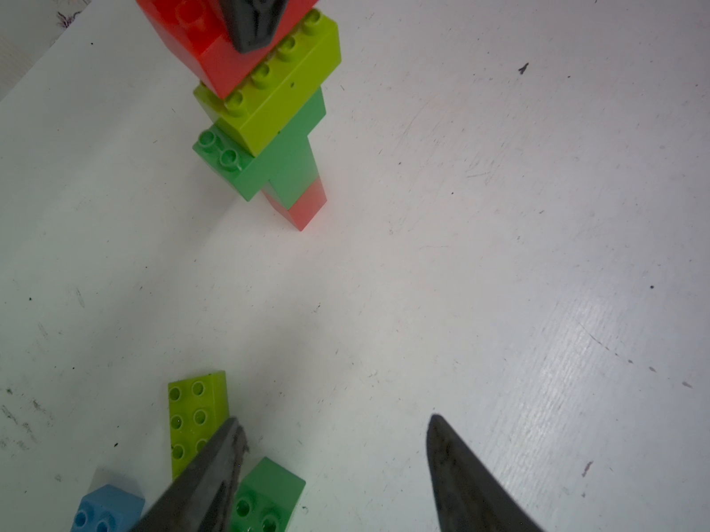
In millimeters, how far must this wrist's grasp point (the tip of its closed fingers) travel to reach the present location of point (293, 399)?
121

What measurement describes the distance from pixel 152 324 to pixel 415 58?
0.987 ft

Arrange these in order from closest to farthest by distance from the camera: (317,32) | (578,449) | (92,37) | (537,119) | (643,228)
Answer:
(317,32) → (578,449) → (643,228) → (537,119) → (92,37)

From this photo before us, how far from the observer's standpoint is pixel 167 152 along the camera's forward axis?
0.257 m

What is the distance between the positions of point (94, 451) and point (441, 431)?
0.254 meters

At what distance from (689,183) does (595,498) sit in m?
0.207

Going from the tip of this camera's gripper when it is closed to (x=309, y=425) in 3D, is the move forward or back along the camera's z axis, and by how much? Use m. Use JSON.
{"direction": "forward", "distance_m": 0.105}

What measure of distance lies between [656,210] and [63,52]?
1.811 ft

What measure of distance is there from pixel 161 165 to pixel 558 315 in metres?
0.331

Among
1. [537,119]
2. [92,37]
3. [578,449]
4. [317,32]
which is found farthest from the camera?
[92,37]

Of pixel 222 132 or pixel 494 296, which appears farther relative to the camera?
pixel 494 296

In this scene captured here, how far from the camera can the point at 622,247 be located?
21.6 centimetres

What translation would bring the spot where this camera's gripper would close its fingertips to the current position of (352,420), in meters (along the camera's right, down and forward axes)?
(0.003, 0.047, 0.104)

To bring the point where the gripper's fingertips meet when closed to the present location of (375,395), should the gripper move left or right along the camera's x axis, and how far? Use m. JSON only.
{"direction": "right", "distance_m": 0.019}

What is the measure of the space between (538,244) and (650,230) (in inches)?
2.91

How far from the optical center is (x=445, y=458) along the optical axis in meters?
0.083

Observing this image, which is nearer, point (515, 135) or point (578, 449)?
point (578, 449)

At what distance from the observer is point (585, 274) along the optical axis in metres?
0.214

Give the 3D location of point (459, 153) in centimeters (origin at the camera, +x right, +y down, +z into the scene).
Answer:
(8.1, -8.3, 24.0)

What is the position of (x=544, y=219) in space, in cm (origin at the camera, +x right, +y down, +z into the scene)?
(13.5, -3.1, 22.4)

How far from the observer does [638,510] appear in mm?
183

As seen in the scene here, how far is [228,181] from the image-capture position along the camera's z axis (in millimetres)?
139

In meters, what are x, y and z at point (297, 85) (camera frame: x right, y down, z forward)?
(-0.026, -0.075, 0.130)

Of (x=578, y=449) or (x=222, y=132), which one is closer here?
(x=222, y=132)

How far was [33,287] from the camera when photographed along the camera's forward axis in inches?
9.28

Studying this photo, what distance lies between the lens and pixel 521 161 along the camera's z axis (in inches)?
9.25

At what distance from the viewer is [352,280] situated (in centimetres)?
22.1
